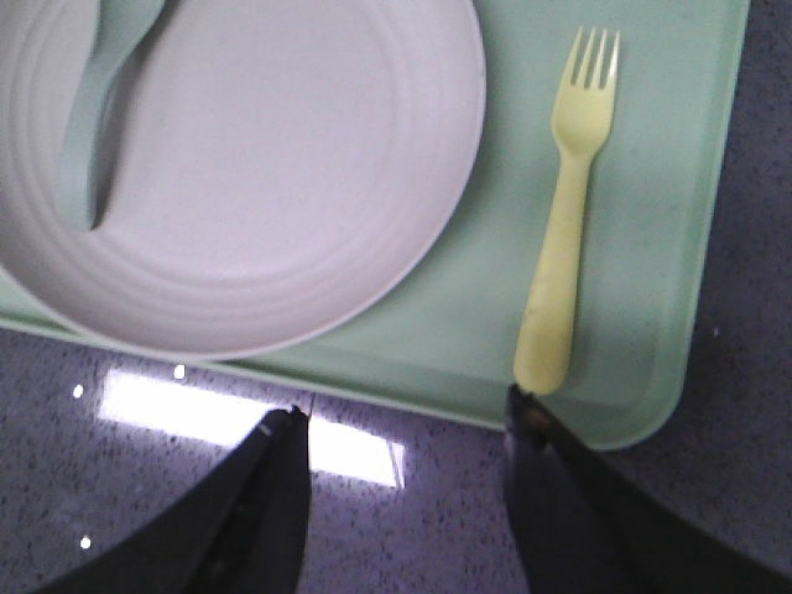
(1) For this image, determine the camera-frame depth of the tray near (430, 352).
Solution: 262 millimetres
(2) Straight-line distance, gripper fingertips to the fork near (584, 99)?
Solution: 199 millimetres
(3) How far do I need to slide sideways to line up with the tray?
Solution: right: 12 millimetres
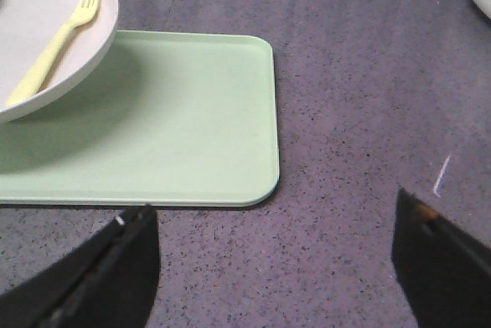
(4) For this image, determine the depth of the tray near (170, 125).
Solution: 406 millimetres
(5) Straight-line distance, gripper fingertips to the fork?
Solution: 338 millimetres
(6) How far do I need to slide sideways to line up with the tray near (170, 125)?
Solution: left: 99 millimetres
